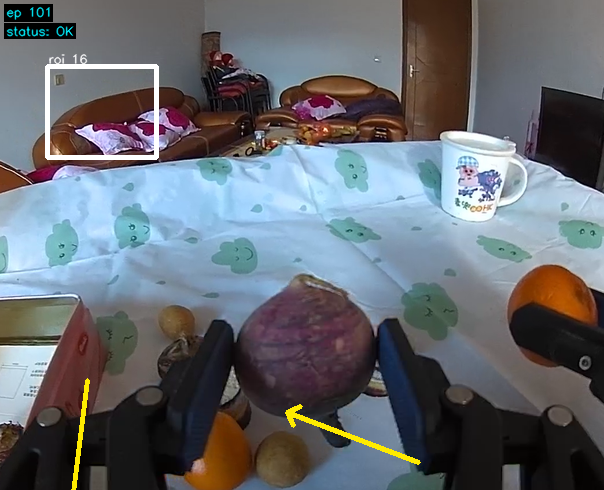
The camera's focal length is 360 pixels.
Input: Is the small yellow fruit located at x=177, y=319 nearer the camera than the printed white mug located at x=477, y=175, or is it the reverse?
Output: the small yellow fruit
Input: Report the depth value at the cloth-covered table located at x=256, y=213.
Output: approximately 16.3 inches
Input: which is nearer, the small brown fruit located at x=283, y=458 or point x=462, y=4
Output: the small brown fruit located at x=283, y=458
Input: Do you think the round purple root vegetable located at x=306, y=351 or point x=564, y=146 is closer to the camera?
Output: the round purple root vegetable located at x=306, y=351
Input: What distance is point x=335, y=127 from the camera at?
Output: approximately 92.8 inches
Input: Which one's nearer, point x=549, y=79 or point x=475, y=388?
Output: point x=475, y=388
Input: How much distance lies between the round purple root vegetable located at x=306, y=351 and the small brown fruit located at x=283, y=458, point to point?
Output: approximately 2.8 inches
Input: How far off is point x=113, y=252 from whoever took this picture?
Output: approximately 13.6 inches
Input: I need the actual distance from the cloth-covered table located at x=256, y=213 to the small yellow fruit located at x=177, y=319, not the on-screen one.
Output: approximately 8.2 inches
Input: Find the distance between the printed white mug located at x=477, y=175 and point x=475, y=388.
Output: approximately 10.7 inches
